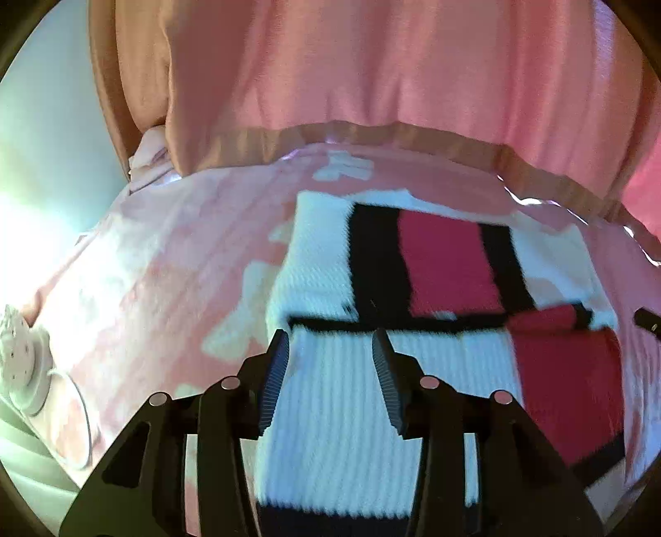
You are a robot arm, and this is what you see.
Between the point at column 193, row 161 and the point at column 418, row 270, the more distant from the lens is the point at column 193, row 161.
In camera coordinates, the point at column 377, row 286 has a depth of 22.6cm.
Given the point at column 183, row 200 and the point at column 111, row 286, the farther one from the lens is the point at column 183, row 200.
